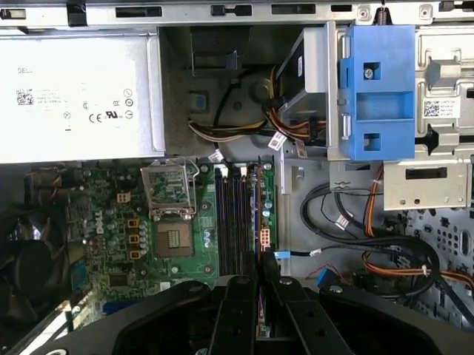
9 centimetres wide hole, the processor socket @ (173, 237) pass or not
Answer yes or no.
Yes
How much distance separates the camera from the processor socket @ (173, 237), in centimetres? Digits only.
33.6
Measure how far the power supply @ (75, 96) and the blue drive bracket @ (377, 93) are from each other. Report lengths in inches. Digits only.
7.4
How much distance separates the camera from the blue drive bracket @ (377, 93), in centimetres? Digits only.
18.0
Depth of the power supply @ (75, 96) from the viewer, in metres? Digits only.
0.183
